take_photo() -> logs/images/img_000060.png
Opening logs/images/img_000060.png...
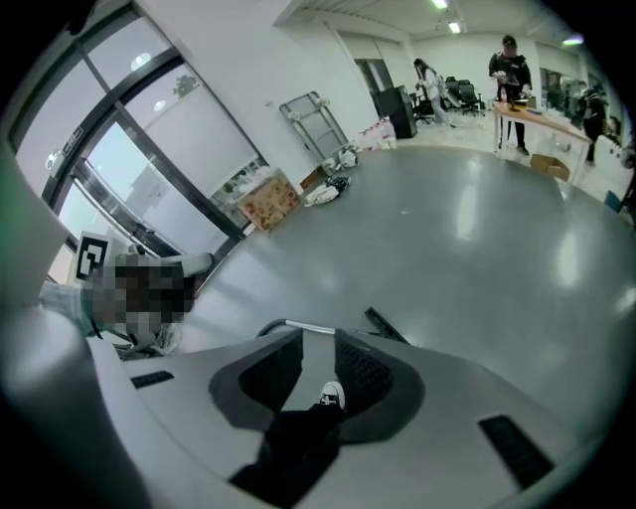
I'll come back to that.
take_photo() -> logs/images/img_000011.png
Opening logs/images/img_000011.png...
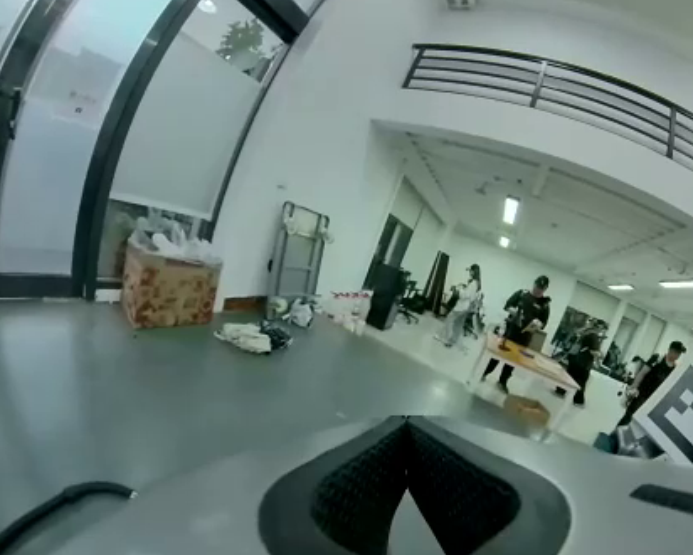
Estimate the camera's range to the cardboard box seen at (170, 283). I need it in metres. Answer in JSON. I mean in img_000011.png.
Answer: {"result_m": 1.56}
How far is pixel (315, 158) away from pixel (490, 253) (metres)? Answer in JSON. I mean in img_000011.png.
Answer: {"result_m": 4.58}
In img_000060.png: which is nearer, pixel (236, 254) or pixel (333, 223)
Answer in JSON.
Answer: {"result": "pixel (333, 223)"}
